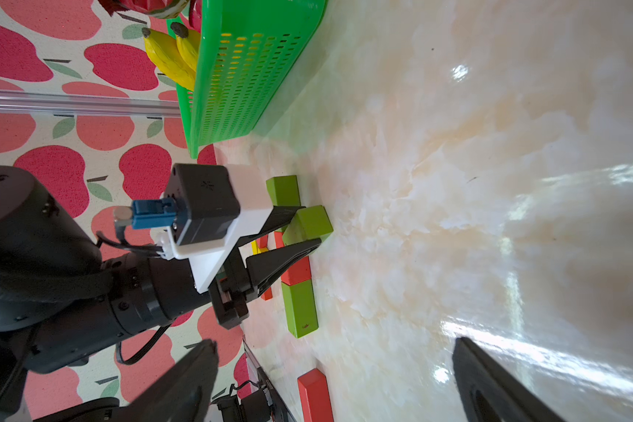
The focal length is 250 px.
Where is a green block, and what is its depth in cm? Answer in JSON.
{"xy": [299, 304], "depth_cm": 29.5}
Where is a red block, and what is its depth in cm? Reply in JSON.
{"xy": [314, 394], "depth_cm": 30.2}
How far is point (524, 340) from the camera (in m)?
0.12
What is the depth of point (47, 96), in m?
0.63
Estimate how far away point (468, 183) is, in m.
0.13
